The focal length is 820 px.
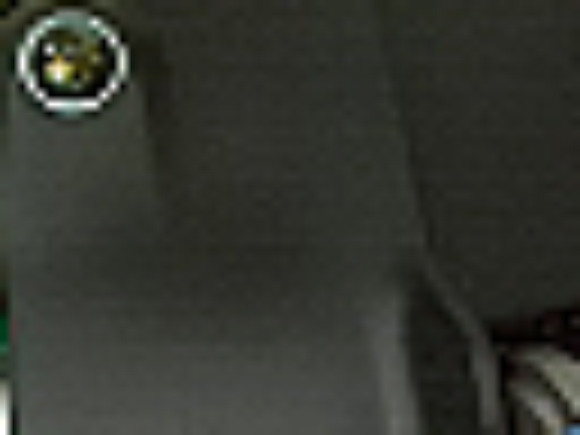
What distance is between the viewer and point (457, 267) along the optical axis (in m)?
0.468

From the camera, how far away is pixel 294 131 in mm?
443

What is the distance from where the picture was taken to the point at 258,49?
0.449 metres

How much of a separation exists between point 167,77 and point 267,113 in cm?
5.7

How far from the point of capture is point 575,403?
351 mm

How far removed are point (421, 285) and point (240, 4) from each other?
0.182m

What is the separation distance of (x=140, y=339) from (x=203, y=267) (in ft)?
0.155

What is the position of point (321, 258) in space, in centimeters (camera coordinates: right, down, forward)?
(1.7, 2.1, 43.0)

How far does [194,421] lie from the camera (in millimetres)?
408

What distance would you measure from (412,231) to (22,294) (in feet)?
0.659

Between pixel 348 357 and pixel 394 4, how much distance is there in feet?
0.744

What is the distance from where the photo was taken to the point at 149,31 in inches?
17.34

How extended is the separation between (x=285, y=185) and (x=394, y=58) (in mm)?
121

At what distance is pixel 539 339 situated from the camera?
1.363 ft

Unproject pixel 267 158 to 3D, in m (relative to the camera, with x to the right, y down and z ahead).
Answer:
(-0.012, -0.032, 0.438)

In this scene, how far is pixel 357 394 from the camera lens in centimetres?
41.4

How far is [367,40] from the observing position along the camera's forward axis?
45.8cm

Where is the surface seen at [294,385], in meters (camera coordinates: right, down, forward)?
(0.002, 0.083, 0.414)
